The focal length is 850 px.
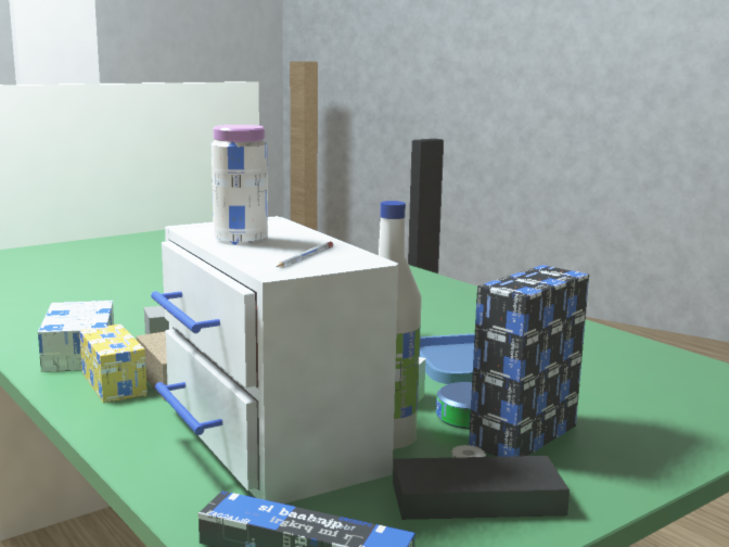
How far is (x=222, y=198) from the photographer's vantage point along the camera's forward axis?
985mm

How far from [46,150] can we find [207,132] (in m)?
0.444

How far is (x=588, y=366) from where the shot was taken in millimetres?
1343

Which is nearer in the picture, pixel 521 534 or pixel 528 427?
pixel 521 534

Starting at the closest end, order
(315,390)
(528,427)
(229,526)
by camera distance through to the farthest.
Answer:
(229,526)
(315,390)
(528,427)

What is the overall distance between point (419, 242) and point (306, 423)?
179.8 cm

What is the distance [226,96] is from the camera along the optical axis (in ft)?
7.631

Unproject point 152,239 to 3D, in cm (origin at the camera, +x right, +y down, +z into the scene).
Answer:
(-54.8, -8.8, 217.5)

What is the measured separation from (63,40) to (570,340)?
2154 millimetres

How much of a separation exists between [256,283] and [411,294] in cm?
22.9

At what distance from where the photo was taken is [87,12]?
2678 mm

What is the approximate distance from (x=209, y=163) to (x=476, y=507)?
1.640m

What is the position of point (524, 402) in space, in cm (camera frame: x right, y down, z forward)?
(18.9, 15.2, 100.7)

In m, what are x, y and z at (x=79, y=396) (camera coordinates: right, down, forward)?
(-0.401, 0.174, 1.183)

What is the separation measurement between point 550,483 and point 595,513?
0.058 m

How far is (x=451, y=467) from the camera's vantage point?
0.939 metres

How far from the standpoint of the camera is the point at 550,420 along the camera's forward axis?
3.497ft

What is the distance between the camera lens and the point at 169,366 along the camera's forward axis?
1.110 m

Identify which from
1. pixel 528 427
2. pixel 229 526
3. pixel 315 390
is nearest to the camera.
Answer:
pixel 229 526

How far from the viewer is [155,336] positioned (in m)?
1.267

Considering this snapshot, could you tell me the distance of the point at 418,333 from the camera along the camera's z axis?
1032mm
